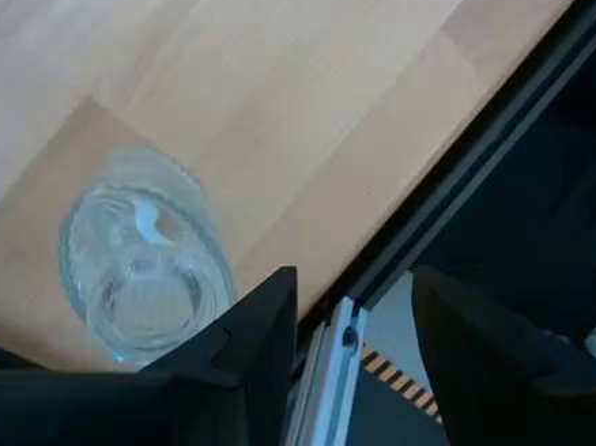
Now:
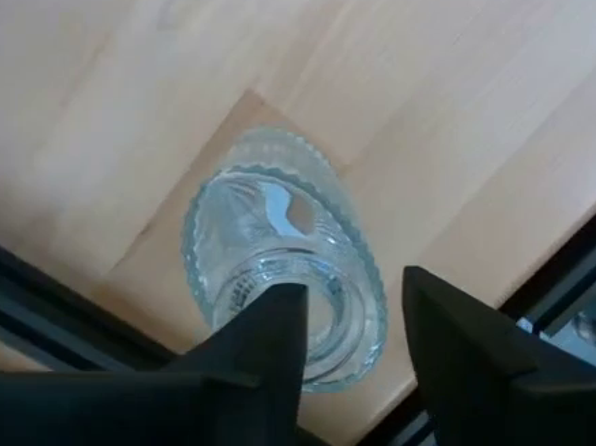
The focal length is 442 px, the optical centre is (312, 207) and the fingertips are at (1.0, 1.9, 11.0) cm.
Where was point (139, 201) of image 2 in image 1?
out of view
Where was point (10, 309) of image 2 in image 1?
out of view
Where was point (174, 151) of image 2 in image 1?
[10, 155]
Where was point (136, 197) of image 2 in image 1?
out of view
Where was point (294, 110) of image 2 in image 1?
[134, 117]
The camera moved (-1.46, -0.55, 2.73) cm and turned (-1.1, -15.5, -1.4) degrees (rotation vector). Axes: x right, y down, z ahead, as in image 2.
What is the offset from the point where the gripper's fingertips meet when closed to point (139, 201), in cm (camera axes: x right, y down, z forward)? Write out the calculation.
Match in image 1: out of view, so can't triangulate
Estimated depth ≈ 17.1 cm
Right of the camera = (x - centre x) · depth / focal length = (139 - 312) · 17.1 / 442 = -6.7 cm
Down from the camera = (y - centre y) · depth / focal length = (201 - 207) · 17.1 / 442 = -0.2 cm
Offset = (right, down, depth) - fingertips = (-6.7, -0.2, 17.1) - (1.0, 1.9, 11.0) = (-7.7, -2.1, 6.1) cm
Would closing now pinch that exact spot? no
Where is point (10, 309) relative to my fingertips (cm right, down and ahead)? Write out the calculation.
Match in image 1: out of view, so can't triangulate
Estimated depth ≈ 16.1 cm
Right of the camera ≈ -11.2 cm
Down from the camera ≈ 3.8 cm
Offset = (right, down, depth) - fingertips = (-11.2, 3.8, 16.1) - (1.0, 1.9, 11.0) = (-12.2, 1.9, 5.1) cm
Would closing now pinch that exact spot? no
